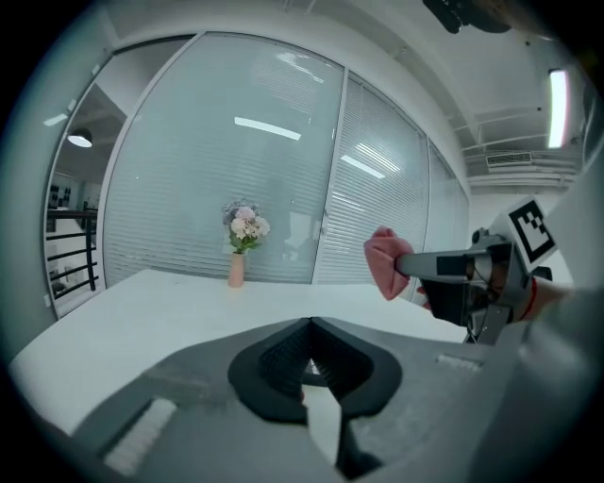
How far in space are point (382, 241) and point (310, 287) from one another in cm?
53.2

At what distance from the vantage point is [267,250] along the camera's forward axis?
0.619m

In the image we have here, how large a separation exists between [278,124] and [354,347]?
0.816m

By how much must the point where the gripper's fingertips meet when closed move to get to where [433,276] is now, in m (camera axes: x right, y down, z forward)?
(0.124, -0.019, 0.004)

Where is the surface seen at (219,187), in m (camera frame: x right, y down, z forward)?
(-0.352, -0.233, 0.517)

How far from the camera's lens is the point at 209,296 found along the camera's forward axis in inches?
14.92

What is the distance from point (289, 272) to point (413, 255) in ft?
1.894

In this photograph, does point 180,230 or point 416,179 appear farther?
point 416,179

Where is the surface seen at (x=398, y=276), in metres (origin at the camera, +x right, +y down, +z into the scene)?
(0.108, 0.039, 0.144)

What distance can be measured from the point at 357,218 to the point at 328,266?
313 millimetres

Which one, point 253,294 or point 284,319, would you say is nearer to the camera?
point 284,319

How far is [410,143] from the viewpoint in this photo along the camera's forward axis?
36.30 inches

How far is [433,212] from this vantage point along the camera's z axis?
108.2 centimetres

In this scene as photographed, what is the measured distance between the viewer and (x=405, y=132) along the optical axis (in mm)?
898

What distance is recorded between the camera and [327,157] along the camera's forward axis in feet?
2.190

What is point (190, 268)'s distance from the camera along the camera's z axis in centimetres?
50.6

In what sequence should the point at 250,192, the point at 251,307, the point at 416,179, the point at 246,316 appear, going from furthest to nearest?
the point at 416,179 → the point at 250,192 → the point at 251,307 → the point at 246,316

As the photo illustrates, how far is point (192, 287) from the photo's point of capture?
1.330 ft

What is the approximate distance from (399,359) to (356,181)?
84.4 centimetres

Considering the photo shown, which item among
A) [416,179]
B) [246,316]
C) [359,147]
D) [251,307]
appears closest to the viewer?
[246,316]

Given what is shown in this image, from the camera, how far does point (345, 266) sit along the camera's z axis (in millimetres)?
773

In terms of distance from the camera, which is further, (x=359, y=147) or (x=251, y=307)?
(x=359, y=147)

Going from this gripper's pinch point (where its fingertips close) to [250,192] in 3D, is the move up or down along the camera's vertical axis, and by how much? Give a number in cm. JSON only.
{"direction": "up", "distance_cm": 26.8}

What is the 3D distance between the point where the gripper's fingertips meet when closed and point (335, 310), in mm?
396

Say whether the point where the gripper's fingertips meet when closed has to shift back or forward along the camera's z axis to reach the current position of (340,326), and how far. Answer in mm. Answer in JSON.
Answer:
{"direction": "back", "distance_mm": 19}

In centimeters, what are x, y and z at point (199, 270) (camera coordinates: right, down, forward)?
(-44.6, 11.5, 52.1)

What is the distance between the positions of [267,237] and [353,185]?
0.541 m
